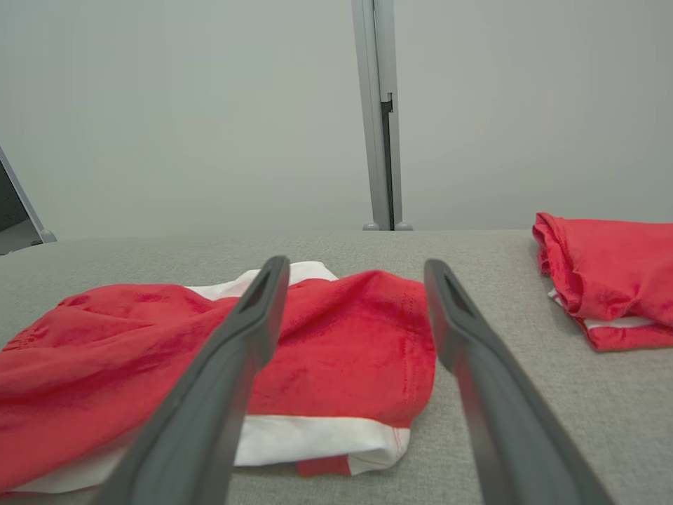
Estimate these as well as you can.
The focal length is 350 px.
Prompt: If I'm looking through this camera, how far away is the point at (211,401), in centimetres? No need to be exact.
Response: approximately 6 centimetres

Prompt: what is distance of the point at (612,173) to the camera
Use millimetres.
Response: approximately 582 millimetres

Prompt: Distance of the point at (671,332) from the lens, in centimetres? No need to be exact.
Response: approximately 21 centimetres

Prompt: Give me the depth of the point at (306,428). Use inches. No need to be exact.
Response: approximately 7 inches

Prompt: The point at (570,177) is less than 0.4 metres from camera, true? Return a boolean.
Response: false

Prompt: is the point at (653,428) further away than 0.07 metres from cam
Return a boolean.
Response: true

